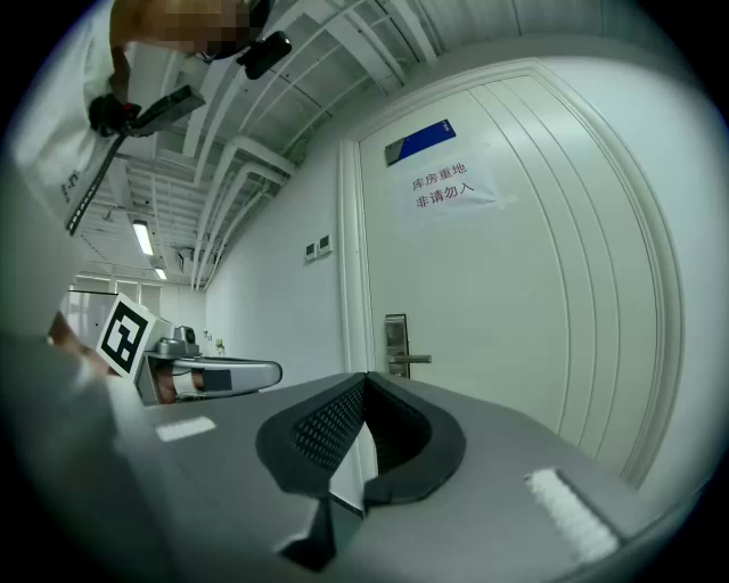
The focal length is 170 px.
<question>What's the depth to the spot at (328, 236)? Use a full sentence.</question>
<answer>The spot at (328, 236) sits 75cm from the camera.</answer>
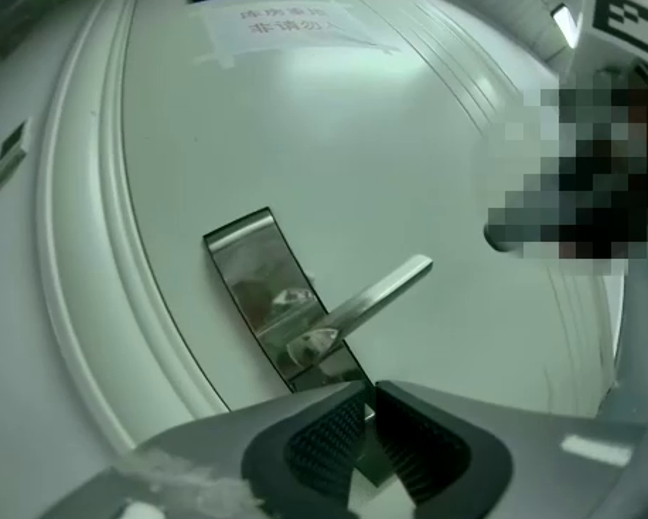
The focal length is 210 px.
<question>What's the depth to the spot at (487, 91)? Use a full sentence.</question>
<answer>The spot at (487, 91) sits 36cm from the camera.</answer>
